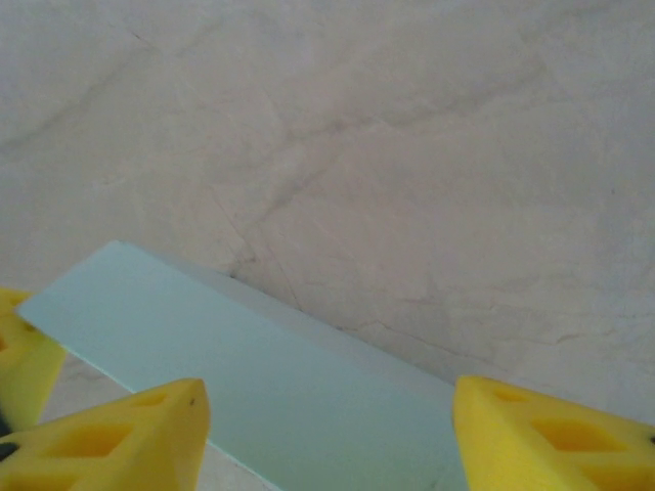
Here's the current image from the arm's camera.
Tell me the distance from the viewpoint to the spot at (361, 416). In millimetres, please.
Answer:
Approx. 115mm.
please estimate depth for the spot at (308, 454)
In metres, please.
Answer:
Approx. 0.108m.
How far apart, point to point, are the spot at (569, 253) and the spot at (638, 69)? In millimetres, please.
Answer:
Approx. 108mm.
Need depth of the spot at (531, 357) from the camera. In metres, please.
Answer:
Approx. 0.202m.
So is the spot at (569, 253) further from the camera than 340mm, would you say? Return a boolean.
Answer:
False
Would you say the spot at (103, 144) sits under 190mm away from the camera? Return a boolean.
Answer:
False
